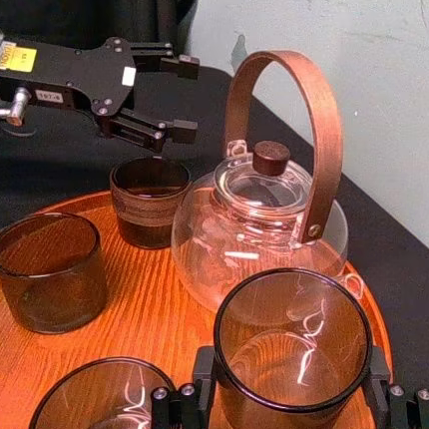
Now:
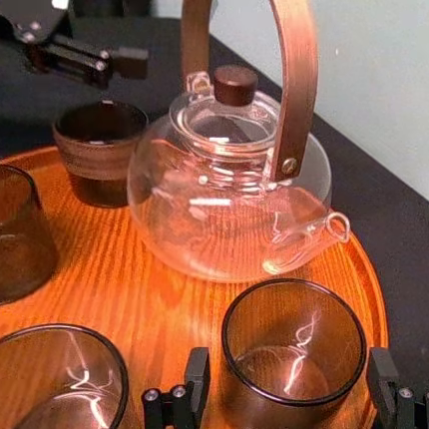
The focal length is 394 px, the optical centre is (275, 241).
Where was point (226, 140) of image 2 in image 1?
[260, 204]
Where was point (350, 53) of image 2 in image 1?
[368, 116]
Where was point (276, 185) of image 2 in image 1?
[302, 245]
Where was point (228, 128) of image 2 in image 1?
[262, 192]
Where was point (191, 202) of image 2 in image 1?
[226, 253]
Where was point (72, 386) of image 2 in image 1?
[125, 409]
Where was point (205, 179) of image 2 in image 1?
[239, 235]
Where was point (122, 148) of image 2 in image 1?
[167, 200]
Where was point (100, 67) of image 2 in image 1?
[157, 136]
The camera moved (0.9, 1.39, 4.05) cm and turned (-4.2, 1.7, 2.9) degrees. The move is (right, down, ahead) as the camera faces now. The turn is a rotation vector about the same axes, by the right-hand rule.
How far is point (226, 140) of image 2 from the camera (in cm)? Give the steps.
Same point in image 1: (260, 204)
Lens distortion: small
Without the rotation = (260, 204) rotated by (4.2, -1.7, -2.9) degrees = (245, 176)
Disparity in y = 176 - 140 = 36 px
Pixels from centre = 176 - 241 = -65 px
Depth = (focal length · move down - pixels from centre · move ahead) / disparity = (394 · 1.39 - (-65) · 4.05) / 36 = (547.66 - (-263.25)) / 36 = 810.91 / 36 = 22.5 cm
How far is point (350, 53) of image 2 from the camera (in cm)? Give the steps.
Same point in image 1: (368, 116)
Lens distortion: small
Without the rotation = (368, 116) rotated by (4.2, -1.7, -2.9) degrees = (351, 80)
Disparity in y = 80 - 53 = 27 px
Pixels from centre = 80 - 241 = -161 px
Depth = (focal length · move down - pixels from centre · move ahead) / disparity = (394 · 1.39 - (-161) · 4.05) / 27 = (547.66 - (-652.05)) / 27 = 1199.71 / 27 = 44.4 cm
